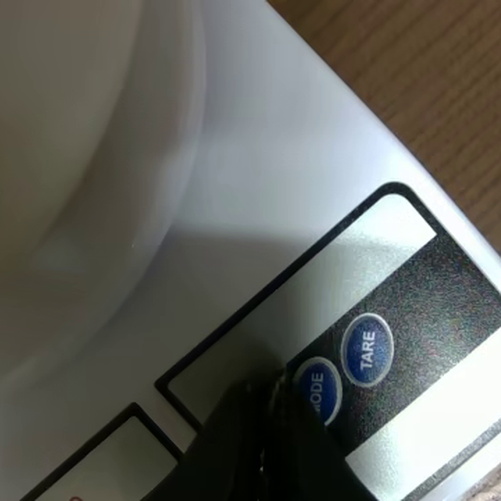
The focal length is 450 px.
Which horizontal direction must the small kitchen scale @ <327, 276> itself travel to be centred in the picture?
left

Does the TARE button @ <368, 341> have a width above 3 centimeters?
no

